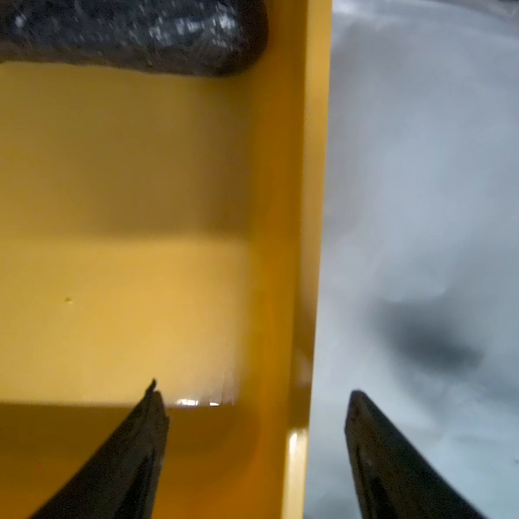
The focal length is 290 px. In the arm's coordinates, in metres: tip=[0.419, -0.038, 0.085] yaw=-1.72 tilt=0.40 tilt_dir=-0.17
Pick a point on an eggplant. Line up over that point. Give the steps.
Eggplant: pixel (109, 36)
Spot straight below the gripper: (256, 336)
Gap right in the picture ~ -0.061 m
Gap up in the picture ~ 0.129 m
Picture right, in the arm's axes = (cos(yaw), sin(yaw)) = (cos(-1.72), sin(-1.72)) = (-0.149, -0.989)
Picture up, in the arm's axes = (-sin(yaw), cos(yaw)) = (0.989, -0.149)
Move = gap right * picture right + gap up * picture up = -0.061 * (-0.149, -0.989) + 0.129 * (0.989, -0.149) = (0.137, 0.041) m
Goal = tip + move = (0.419, -0.038) + (0.137, 0.041) = (0.556, 0.003) m
Length of the move = sqrt(0.137**2 + 0.041**2) = 0.143 m
Already lined up (within 0.02 m)? 0.143 >= 0.02, so no
